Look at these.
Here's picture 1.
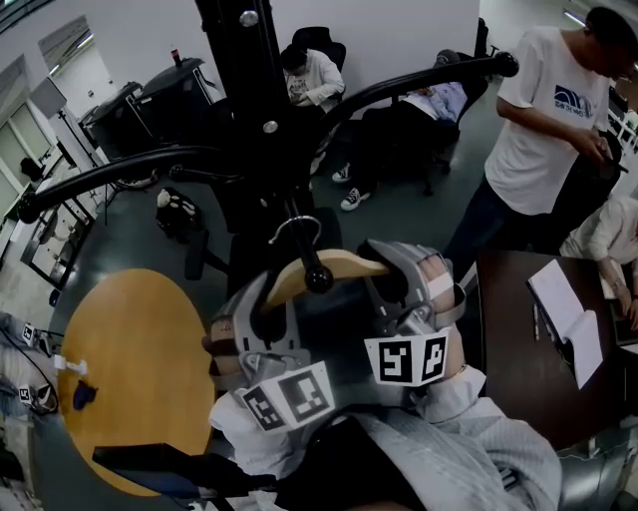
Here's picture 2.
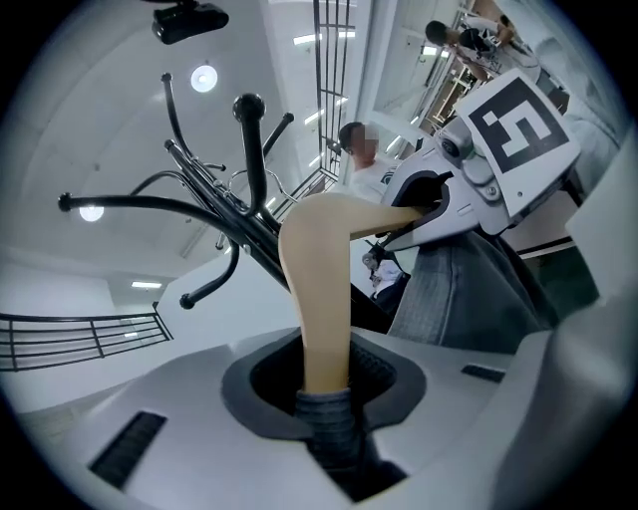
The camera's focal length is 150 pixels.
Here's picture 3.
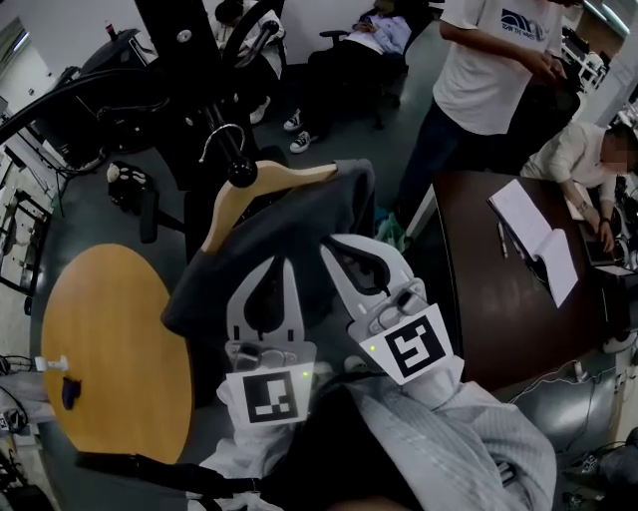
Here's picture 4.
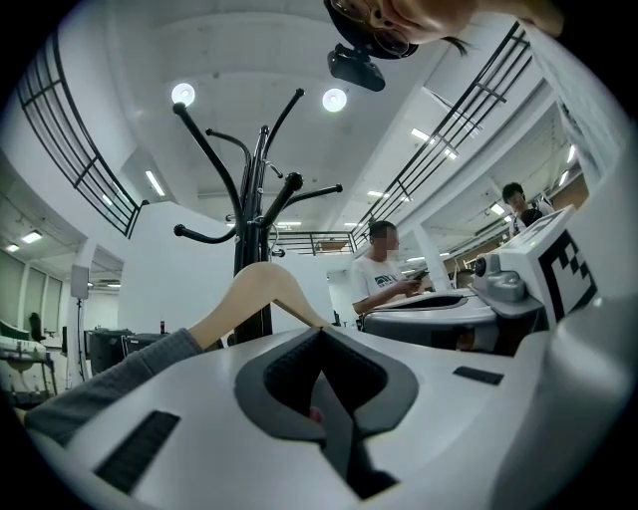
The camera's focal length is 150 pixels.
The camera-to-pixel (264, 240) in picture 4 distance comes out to 0.24 metres.
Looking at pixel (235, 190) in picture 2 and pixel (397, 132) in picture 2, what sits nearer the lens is pixel (397, 132) in picture 2.
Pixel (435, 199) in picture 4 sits 2.51 metres from the camera.
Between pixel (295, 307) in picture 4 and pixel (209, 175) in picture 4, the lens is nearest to pixel (295, 307) in picture 4.
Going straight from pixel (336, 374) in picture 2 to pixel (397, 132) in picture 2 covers 3.46 metres.
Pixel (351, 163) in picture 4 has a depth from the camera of 4.32 metres.
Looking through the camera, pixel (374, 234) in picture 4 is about 1.09 metres away.
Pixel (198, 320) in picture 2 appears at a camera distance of 2.18 metres.
